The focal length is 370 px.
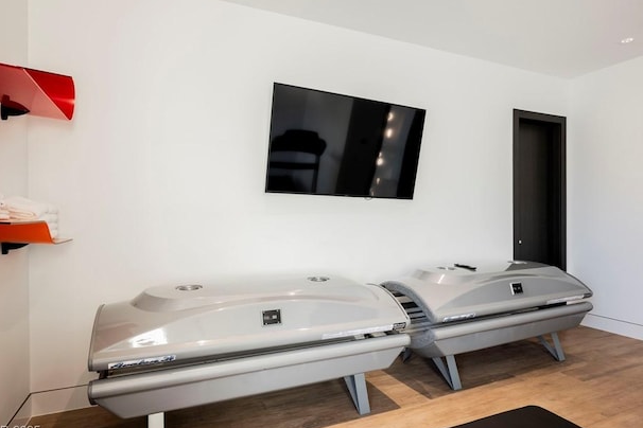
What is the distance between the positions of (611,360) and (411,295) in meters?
1.87

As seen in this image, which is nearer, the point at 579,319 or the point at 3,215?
the point at 3,215

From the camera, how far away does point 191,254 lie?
2.48m

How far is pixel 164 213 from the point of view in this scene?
2419 mm

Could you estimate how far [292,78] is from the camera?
280cm

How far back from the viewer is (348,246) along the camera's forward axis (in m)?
2.99

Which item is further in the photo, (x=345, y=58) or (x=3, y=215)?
(x=345, y=58)

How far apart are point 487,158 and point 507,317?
5.32 feet

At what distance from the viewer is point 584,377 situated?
2.69 m

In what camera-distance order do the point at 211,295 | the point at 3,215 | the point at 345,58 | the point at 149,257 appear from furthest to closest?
1. the point at 345,58
2. the point at 149,257
3. the point at 211,295
4. the point at 3,215

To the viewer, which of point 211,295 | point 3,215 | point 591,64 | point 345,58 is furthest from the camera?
point 591,64

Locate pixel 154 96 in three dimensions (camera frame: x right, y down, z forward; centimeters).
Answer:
(-107, -75, 241)

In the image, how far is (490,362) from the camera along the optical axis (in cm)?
297

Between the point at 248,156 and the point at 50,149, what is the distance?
1167mm

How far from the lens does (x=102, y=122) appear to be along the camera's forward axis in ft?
7.52

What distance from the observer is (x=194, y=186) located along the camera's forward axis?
98.2 inches

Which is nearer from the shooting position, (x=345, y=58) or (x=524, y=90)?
(x=345, y=58)

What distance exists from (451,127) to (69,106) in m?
2.94

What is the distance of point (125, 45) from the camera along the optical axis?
2.35m

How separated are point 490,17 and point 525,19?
0.28 m

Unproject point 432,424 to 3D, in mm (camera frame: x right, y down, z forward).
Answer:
(620, 1179, 2088)

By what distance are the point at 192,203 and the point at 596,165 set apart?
13.1ft

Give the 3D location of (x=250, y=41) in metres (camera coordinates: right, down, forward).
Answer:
(-0.50, -1.23, 2.67)
